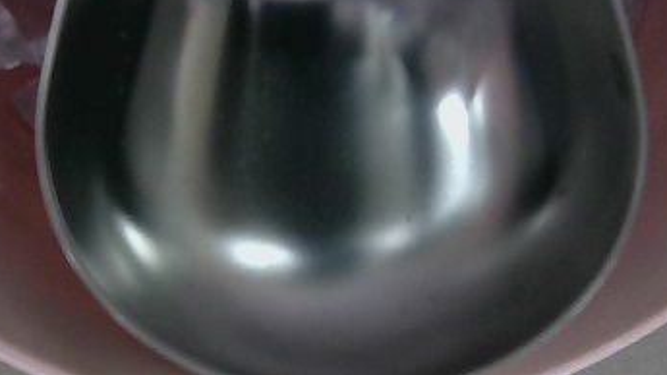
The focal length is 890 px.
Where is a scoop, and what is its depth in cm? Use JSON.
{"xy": [341, 155], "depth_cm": 14.8}
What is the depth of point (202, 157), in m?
0.15
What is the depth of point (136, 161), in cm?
14.6
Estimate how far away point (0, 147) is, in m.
0.18
